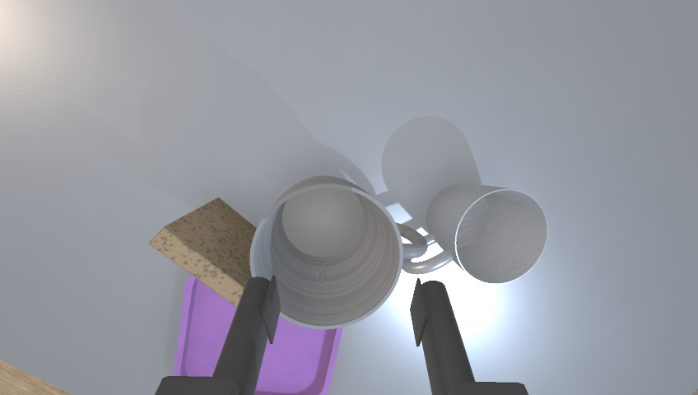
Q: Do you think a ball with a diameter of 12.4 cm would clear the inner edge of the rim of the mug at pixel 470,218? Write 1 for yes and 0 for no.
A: 0
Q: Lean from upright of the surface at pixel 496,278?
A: 2°
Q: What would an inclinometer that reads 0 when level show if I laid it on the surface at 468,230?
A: 0°
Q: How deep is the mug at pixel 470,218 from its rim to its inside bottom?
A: 6.7 cm
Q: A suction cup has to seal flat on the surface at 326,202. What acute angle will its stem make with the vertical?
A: 0°
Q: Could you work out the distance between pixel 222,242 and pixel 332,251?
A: 10.7 cm
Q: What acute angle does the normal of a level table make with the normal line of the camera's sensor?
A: 12°
